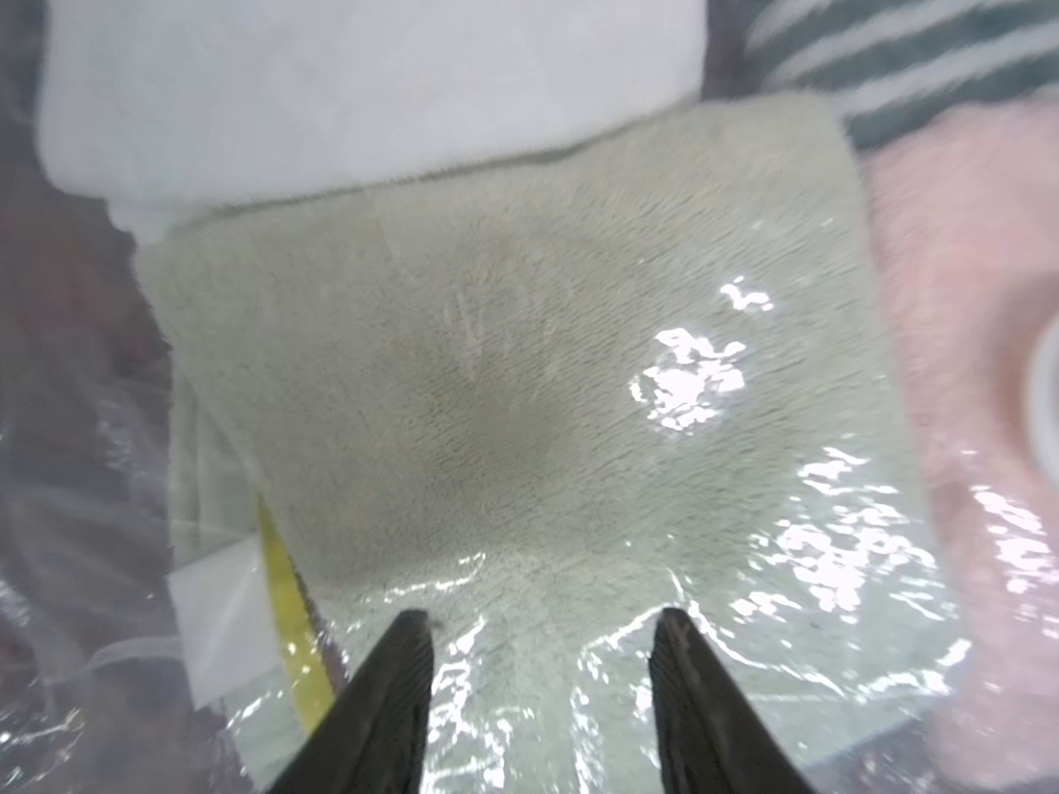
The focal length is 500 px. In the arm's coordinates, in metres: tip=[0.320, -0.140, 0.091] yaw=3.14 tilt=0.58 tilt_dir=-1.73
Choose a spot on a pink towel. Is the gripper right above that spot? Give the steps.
Pink towel: at (1035, 205)
Going straight down, the gripper lands at: (529, 579)
Offset right in the image ≈ 0.131 m
Offset up in the image ≈ 0.087 m
Image right, in the arm's axes = (cos(yaw), sin(yaw)) = (cos(3.14), sin(3.14)) = (-1.000, 0.002)
Image up, in the arm's axes = (-sin(yaw), cos(yaw)) = (-0.002, -1.000)
Move = offset right × image right + offset up × image up = 0.131 × (-1.000, 0.002) + 0.087 × (-0.002, -1.000) = (-0.131, -0.087) m
New position = tip + move = (0.320, -0.140) + (-0.131, -0.087) = (0.189, -0.227) m
Length of the move = √((-0.131)² + (-0.087)²) = 0.157 m
Lined up (within 0.02 m)? 0.157 ≥ 0.02, so no
